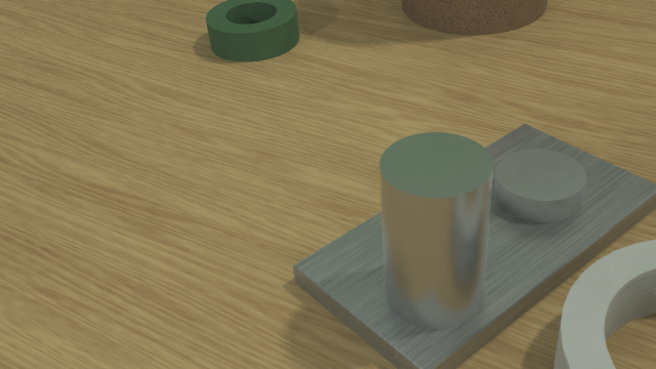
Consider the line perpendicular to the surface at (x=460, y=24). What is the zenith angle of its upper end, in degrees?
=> 86°
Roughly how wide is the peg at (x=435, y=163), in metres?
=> 0.036 m
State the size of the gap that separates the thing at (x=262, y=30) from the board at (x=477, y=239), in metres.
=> 0.162 m
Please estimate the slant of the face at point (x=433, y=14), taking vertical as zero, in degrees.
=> 4°
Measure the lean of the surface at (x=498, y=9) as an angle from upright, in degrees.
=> 4°
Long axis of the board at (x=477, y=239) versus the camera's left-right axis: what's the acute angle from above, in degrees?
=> 40°
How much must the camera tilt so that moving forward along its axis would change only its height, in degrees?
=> 53°
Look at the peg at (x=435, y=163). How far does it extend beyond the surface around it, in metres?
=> 0.058 m
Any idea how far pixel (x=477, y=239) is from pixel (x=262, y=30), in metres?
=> 0.245 m
